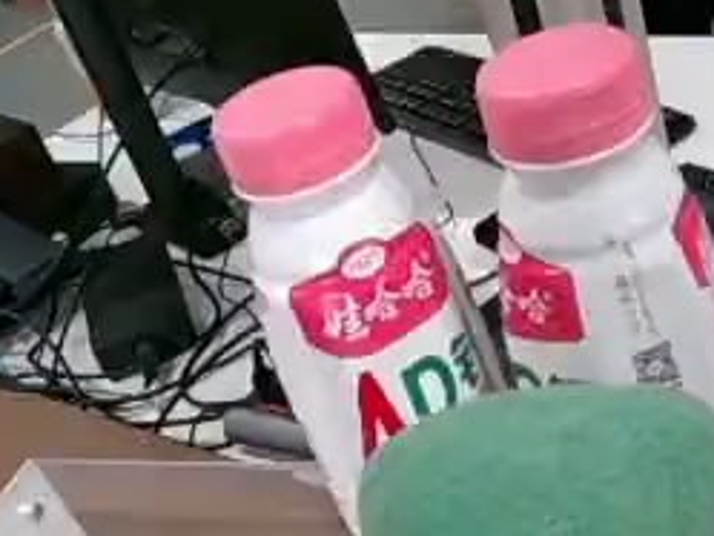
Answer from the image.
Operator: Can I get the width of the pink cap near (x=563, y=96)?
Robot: Approximately 38 mm.
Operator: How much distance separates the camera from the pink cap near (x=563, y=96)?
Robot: Approximately 248 mm.
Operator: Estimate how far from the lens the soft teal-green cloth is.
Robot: Approximately 144 mm.
